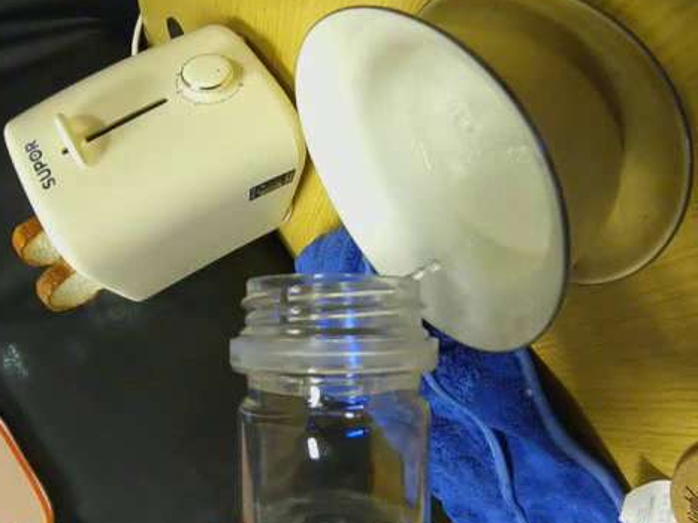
If I'm looking through this camera, how far away is the surface at [186, 45] (centimetres)? Digits only.
25.7
If I'm looking through this camera, how far away is the surface at [283, 26] (centimetres)? Digits only.
23.1
If I'm looking through this camera, how far away is the surface at [189, 269] (centimetres)? Digits only.
38.5
